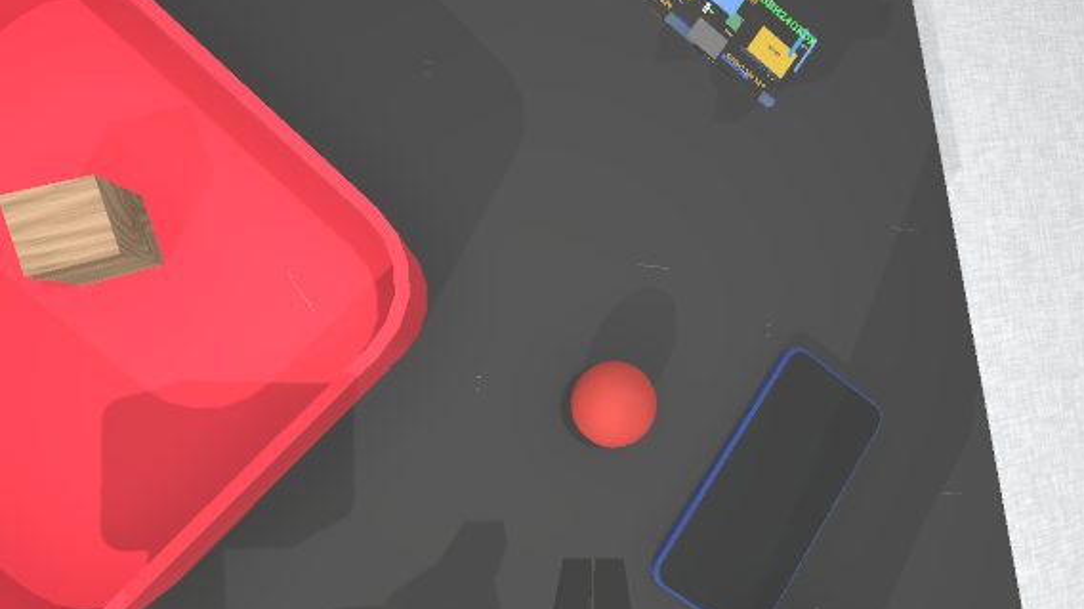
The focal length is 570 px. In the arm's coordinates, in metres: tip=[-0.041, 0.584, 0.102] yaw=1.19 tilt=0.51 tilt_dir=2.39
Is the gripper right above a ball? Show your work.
Ball: pixel (613, 403)
Spot straight below the gripper: (538, 461)
Offset right in the picture ~ 0.027 m
Offset up in the picture ~ 0.031 m
Picture right, in the arm's axes = (cos(yaw), sin(yaw)) = (cos(1.19), sin(1.19)) = (0.372, 0.928)
Picture up, in the arm's axes = (-sin(yaw), cos(yaw)) = (-0.928, 0.372)
Move = offset right * picture right + offset up * picture up = 0.027 * (0.372, 0.928) + 0.031 * (-0.928, 0.372) = (-0.019, 0.037) m
Goal = tip + move = (-0.041, 0.584) + (-0.019, 0.037) = (-0.060, 0.621) m
Distance to move = sqrt((-0.019)**2 + 0.037**2) = 0.042 m
Lined up (within 0.02 m)? 0.042 >= 0.02, so no
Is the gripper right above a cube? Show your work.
Cube: pixel (81, 231)
Spot straight below the gripper: (538, 461)
Offset right in the picture ~ -0.175 m
Offset up in the picture ~ 0.096 m
Picture right, in the arm's axes = (cos(yaw), sin(yaw)) = (cos(1.19), sin(1.19)) = (0.372, 0.928)
Picture up, in the arm's axes = (-sin(yaw), cos(yaw)) = (-0.928, 0.372)
Move = offset right * picture right + offset up * picture up = -0.175 * (0.372, 0.928) + 0.096 * (-0.928, 0.372) = (-0.154, -0.127) m
Goal = tip + move = (-0.041, 0.584) + (-0.154, -0.127) = (-0.195, 0.457) m
Distance to move = sqrt((-0.154)**2 + (-0.127)**2) = 0.200 m
Lined up (within 0.02 m)? 0.200 >= 0.02, so no
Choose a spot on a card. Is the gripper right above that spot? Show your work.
Card: pixel (733, 21)
Spot straight below the gripper: (538, 461)
Offset right in the picture ~ 0.101 m
Offset up in the picture ~ 0.235 m
Picture right, in the arm's axes = (cos(yaw), sin(yaw)) = (cos(1.19), sin(1.19)) = (0.372, 0.928)
Picture up, in the arm's axes = (-sin(yaw), cos(yaw)) = (-0.928, 0.372)
Move = offset right * picture right + offset up * picture up = 0.101 * (0.372, 0.928) + 0.235 * (-0.928, 0.372) = (-0.181, 0.181) m
Goal = tip + move = (-0.041, 0.584) + (-0.181, 0.181) = (-0.222, 0.765) m
Distance to move = sqrt((-0.181)**2 + 0.181**2) = 0.256 m
Lined up (within 0.02 m)? 0.256 >= 0.02, so no
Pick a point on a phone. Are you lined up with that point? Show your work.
Phone: pixel (768, 495)
Spot straight below the gripper: (538, 461)
Offset right in the picture ~ 0.117 m
Offset up in the picture ~ -0.019 m
Picture right, in the arm's axes = (cos(yaw), sin(yaw)) = (cos(1.19), sin(1.19)) = (0.372, 0.928)
Picture up, in the arm's axes = (-sin(yaw), cos(yaw)) = (-0.928, 0.372)
Move = offset right * picture right + offset up * picture up = 0.117 * (0.372, 0.928) + (-0.019) * (-0.928, 0.372) = (0.061, 0.102) m
Goal = tip + move = (-0.041, 0.584) + (0.061, 0.102) = (0.020, 0.686) m
Distance to move = sqrt(0.061**2 + 0.102**2) = 0.119 m
Lined up (within 0.02 m)? 0.119 >= 0.02, so no
